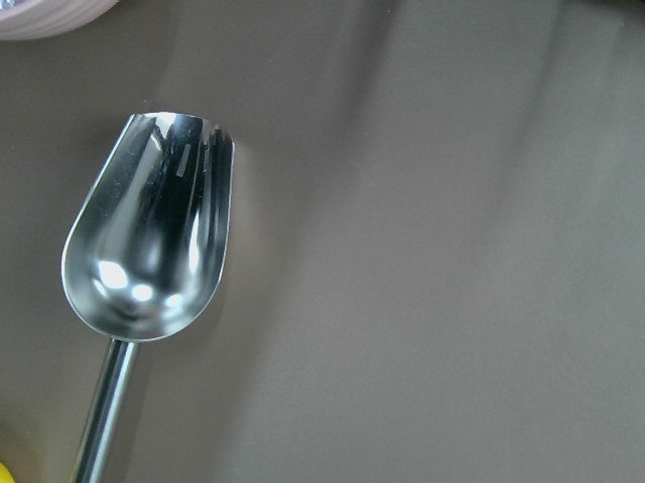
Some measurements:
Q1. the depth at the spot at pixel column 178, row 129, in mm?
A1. 301 mm

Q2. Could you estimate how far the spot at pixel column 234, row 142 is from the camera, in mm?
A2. 311 mm

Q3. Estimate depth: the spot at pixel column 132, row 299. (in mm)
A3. 294 mm

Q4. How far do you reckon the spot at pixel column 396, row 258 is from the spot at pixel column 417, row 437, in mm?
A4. 124 mm

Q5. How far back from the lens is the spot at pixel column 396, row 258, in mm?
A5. 310 mm

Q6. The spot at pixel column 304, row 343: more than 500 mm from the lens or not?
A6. Nope

